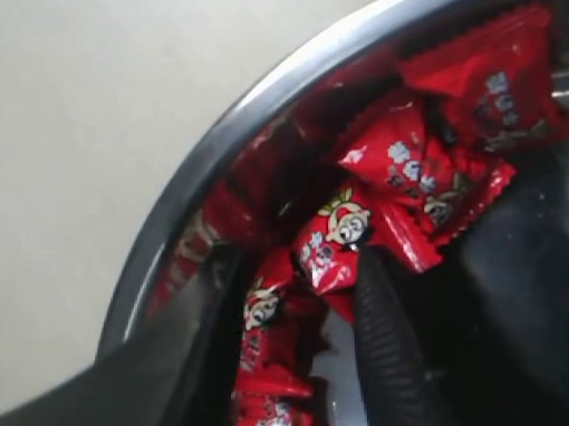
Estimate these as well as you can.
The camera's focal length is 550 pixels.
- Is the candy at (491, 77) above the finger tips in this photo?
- Yes
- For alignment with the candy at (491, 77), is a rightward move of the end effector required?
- Yes
